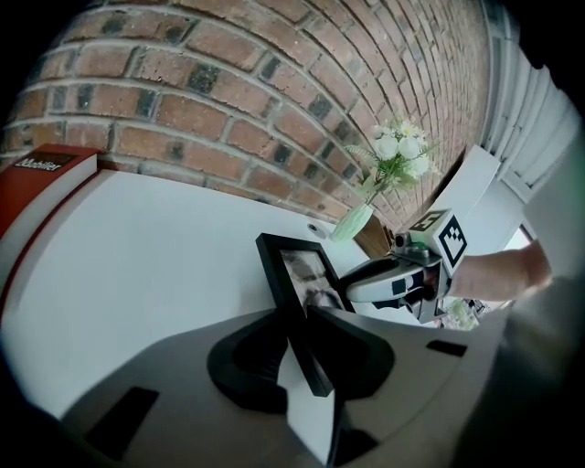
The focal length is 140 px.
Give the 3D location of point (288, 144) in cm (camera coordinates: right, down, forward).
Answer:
(-1.1, -17.1, 23.5)

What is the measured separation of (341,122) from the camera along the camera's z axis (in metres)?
0.236

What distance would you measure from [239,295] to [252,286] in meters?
0.020

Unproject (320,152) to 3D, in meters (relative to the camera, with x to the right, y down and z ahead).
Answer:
(0.057, -0.181, 0.272)

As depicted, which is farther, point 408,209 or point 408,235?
point 408,209

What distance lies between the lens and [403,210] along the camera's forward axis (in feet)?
2.428

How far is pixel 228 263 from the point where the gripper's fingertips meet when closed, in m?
0.094

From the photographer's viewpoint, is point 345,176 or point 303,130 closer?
point 303,130

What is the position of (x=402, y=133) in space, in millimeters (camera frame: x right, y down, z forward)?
(178, -166, 162)

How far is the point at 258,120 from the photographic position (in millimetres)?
183

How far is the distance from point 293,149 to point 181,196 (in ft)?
0.710

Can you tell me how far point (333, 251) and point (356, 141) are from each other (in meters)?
0.278

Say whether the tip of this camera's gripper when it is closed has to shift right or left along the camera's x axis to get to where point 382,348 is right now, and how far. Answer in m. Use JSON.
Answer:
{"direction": "right", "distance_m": 0.028}

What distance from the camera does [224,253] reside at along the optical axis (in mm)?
153

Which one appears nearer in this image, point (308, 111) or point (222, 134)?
point (222, 134)

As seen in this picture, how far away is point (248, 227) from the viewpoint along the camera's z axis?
21.4cm

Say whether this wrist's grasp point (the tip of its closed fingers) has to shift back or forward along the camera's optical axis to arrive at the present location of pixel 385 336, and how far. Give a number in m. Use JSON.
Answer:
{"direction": "back", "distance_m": 0.062}

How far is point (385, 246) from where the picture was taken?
0.406 meters

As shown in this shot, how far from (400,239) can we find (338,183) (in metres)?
0.236

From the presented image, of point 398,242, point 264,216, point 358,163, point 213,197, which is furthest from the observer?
point 358,163

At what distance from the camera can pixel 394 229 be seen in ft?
2.997

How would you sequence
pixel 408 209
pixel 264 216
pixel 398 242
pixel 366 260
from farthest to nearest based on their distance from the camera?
pixel 408 209 > pixel 366 260 > pixel 264 216 > pixel 398 242

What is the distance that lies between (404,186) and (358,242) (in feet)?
0.900

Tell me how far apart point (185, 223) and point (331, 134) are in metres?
0.310

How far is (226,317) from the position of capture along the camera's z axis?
105 mm

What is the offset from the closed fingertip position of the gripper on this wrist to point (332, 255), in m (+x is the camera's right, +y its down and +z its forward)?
(0.077, -0.007, 0.193)

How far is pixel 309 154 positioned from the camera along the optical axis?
0.873ft
